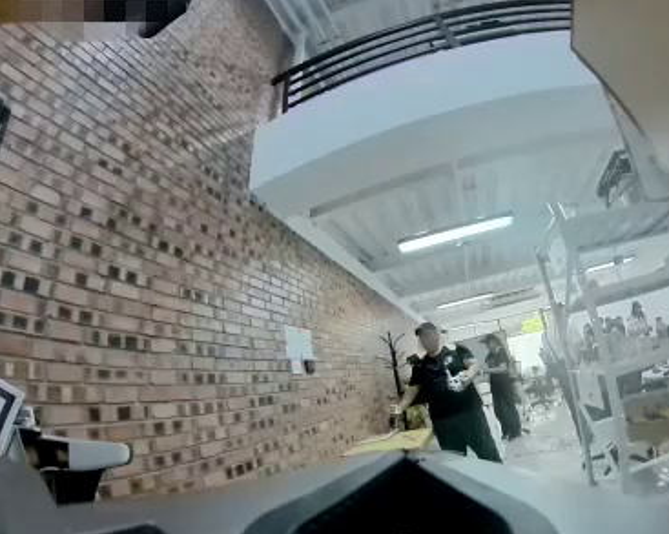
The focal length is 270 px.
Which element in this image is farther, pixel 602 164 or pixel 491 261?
pixel 491 261

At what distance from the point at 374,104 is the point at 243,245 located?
116.7 centimetres

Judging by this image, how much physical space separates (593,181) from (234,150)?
11.703ft

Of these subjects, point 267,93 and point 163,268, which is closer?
point 163,268

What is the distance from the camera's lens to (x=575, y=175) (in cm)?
226.2

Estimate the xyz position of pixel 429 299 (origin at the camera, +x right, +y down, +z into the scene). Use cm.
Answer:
(161.5, 54.4, 452.7)

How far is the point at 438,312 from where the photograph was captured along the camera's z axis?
4.428 m

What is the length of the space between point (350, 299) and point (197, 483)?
2.234 metres

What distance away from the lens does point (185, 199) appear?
1.365 metres

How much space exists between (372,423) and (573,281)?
216.1 cm

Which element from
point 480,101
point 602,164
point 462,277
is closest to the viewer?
point 480,101

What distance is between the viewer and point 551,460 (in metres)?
1.852

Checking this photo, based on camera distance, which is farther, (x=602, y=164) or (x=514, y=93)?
(x=602, y=164)

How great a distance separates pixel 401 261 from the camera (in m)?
3.908

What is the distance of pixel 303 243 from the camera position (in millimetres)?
2369

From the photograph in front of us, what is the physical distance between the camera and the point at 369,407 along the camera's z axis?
245.4cm

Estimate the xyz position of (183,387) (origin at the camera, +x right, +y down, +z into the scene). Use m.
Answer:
(-0.631, 0.455, 1.030)

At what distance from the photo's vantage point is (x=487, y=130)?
149.2 cm

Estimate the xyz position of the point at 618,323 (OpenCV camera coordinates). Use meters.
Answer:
(1.646, 0.271, 1.057)

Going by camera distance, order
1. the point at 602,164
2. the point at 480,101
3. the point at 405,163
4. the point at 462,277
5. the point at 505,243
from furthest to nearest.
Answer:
1. the point at 462,277
2. the point at 505,243
3. the point at 602,164
4. the point at 405,163
5. the point at 480,101

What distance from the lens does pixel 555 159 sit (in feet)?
6.954

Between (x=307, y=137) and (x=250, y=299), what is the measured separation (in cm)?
108.4

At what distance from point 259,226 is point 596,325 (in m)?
2.086
